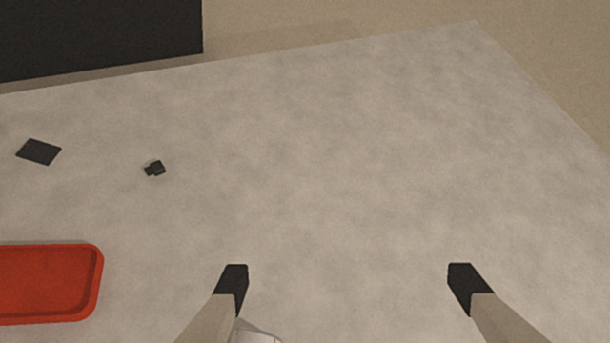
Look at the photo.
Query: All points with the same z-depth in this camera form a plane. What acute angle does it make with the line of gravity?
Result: approximately 55°
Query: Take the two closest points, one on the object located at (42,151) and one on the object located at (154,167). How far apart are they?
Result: approximately 5in
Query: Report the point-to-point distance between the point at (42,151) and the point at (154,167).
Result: approximately 7in
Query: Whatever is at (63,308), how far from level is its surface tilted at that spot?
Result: approximately 0°
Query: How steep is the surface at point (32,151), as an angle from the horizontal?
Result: approximately 0°
